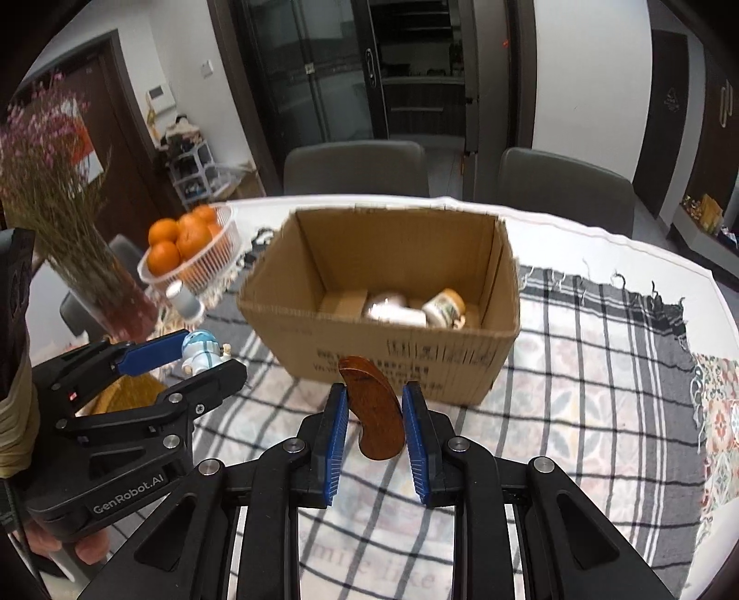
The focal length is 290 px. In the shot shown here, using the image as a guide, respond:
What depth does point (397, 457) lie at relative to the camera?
27.1cm

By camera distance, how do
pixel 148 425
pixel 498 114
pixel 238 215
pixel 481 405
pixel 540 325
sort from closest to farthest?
pixel 148 425 < pixel 481 405 < pixel 540 325 < pixel 238 215 < pixel 498 114

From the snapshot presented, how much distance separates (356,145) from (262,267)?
469mm

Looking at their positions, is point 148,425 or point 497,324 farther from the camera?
point 497,324

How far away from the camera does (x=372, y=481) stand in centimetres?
25.9

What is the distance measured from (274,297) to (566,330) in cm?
37.6

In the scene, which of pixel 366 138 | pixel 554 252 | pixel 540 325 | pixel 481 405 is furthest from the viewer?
pixel 366 138

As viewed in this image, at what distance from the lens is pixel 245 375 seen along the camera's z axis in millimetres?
141

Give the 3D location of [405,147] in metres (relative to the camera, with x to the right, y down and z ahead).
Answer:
(0.068, -0.366, 0.532)

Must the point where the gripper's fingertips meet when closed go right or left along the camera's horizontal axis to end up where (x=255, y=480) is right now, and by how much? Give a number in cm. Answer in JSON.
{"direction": "left", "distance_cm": 3.3}

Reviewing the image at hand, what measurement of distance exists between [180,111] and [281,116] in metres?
0.778

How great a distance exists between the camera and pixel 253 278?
0.250m

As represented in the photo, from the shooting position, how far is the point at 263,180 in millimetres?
1601

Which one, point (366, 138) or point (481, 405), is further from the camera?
point (366, 138)

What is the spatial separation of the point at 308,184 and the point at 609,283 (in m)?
0.694

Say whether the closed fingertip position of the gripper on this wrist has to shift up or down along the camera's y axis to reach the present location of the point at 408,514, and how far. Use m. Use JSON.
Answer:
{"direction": "down", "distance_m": 0.158}

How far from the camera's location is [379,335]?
206 mm

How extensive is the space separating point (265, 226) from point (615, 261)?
2.448 ft

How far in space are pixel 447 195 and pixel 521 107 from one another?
1035 millimetres

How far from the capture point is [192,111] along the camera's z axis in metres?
1.188

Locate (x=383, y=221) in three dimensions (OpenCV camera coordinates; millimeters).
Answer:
(10, -104, 294)

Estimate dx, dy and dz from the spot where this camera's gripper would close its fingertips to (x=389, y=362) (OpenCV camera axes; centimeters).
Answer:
(1.2, 0.1, 11.1)

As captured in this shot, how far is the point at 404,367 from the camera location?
0.240 meters

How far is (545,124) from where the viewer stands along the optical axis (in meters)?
0.872

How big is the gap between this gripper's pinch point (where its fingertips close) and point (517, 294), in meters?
0.134

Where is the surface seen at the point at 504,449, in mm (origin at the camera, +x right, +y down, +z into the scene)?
(138, 139, 257)

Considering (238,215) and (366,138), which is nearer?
(238,215)
